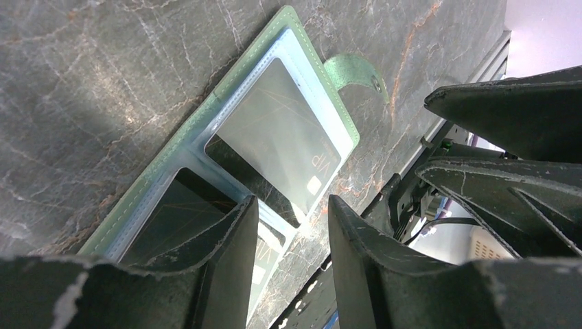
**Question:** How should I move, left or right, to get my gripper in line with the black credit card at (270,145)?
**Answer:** left

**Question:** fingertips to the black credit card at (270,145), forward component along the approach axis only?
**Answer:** about 1.9 cm

